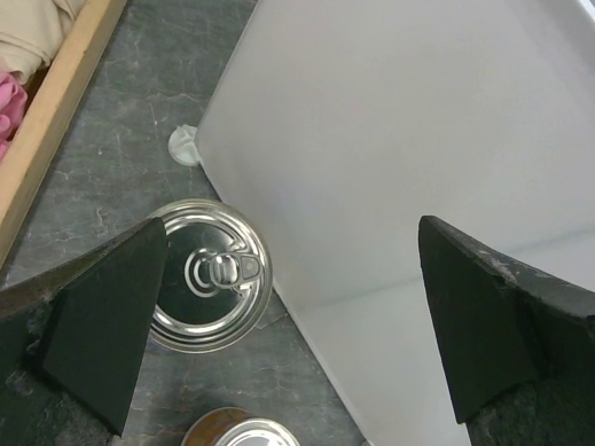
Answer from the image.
[INFO] the can located at x=214, y=294 horizontal offset from tool tip (m; count right as positive): -0.044
[INFO] fingertip approach offset of the can located at x=214, y=294 (m): 0.027
